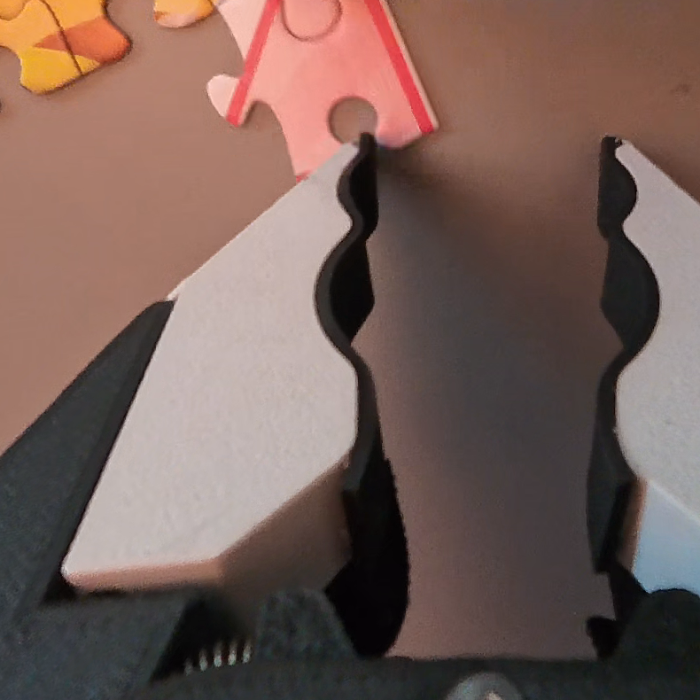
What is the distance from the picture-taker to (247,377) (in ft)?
0.285

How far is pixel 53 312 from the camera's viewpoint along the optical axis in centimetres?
17.8

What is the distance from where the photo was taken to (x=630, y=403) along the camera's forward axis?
0.247 ft

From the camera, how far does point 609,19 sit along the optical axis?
0.131 meters

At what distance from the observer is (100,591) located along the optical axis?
0.234 ft

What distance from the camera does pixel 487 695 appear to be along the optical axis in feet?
0.183
